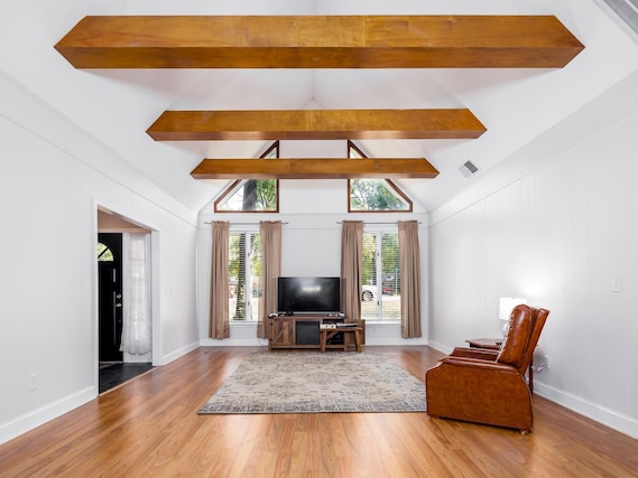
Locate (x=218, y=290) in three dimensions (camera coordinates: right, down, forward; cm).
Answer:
(-187, 96, 881)

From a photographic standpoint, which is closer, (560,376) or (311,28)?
(311,28)

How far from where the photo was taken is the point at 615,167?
3.71 meters

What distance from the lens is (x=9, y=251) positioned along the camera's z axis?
11.1 feet

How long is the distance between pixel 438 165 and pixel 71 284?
5063mm

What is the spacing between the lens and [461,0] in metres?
3.96

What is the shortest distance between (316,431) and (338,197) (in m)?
6.08

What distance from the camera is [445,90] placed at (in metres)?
5.22

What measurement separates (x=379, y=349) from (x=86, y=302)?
16.6 feet

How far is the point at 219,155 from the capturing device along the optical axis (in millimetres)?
7203

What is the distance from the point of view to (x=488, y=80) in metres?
4.53

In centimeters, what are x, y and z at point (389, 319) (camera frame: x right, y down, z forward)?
(134, 153, 905)

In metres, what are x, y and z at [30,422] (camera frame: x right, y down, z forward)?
(-2.16, 1.38, 3.55)

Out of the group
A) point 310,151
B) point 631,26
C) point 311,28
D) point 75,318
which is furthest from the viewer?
point 310,151

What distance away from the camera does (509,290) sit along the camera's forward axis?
546 cm

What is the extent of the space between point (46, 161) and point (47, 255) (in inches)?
30.5

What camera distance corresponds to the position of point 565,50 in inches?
132

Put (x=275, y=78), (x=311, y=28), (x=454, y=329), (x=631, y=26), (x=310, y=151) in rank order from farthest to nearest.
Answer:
1. (x=310, y=151)
2. (x=454, y=329)
3. (x=275, y=78)
4. (x=311, y=28)
5. (x=631, y=26)

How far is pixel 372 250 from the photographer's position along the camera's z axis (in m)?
9.14

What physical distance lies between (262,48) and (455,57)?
1.42 m

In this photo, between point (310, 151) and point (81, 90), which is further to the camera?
point (310, 151)

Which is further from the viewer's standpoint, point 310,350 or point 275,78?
point 310,350

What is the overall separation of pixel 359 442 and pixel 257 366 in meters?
3.38
